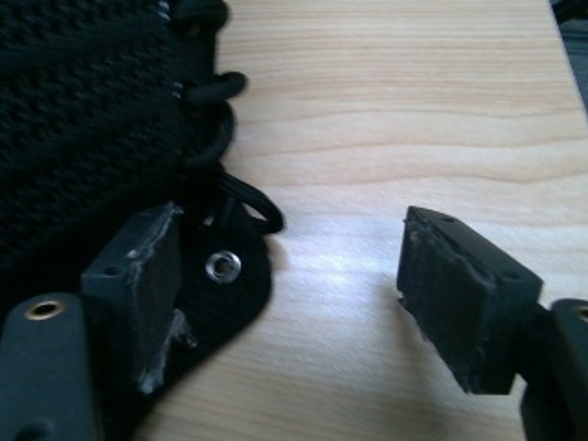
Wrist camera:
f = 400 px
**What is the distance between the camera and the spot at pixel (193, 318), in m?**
0.110

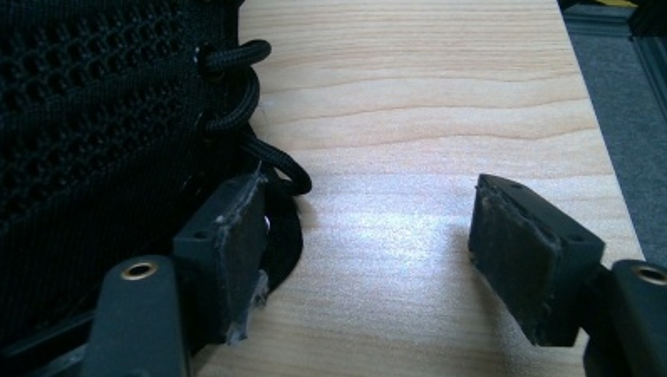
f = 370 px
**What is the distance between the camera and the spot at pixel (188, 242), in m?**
0.065

